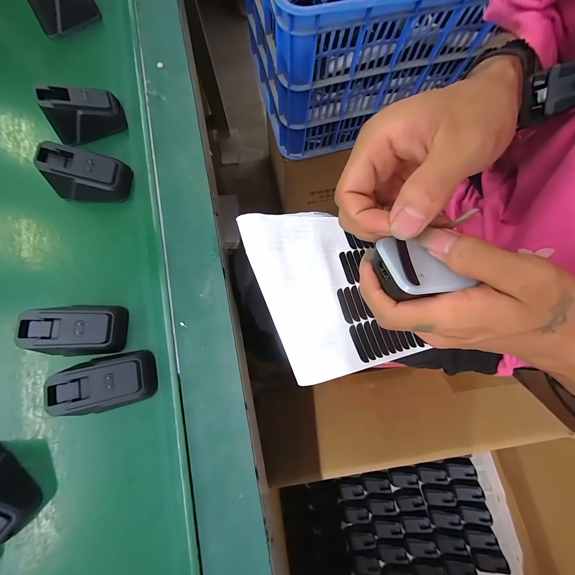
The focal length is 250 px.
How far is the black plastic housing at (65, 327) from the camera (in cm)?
21.6
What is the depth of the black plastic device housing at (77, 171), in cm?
24.6
